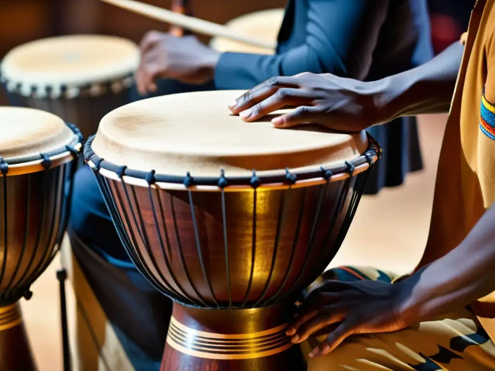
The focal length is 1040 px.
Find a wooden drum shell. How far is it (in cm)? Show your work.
Location: (248, 239)
Edge pixels: (129, 241), (345, 233)
Size in the image = sqrt((345 - 129)**2 + (241 - 233)**2) = 216 px
True size ~ 26.6 cm
Depth = focal length * true size / size in the image = 1040 * 26.6 / 216 = 128.1 cm
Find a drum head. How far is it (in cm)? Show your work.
Location: (214, 138)
Edge pixels: (97, 132), (367, 148)
Size in the image = sqrt((367 - 97)**2 + (148 - 132)**2) = 270 px
True size ~ 32.6 cm
Depth = focal length * true size / size in the image = 1040 * 32.6 / 270 = 125.6 cm
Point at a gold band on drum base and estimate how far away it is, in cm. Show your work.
Location: (227, 342)
Edge pixels: (167, 340), (291, 345)
Size in the image = sqrt((291 - 167)**2 + (345 - 340)**2) = 124 px
True size ~ 16.3 cm
Depth = focal length * true size / size in the image = 1040 * 16.3 / 124 = 136.7 cm
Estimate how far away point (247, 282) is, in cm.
129.3
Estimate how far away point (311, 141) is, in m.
1.241
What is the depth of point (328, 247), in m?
1.332
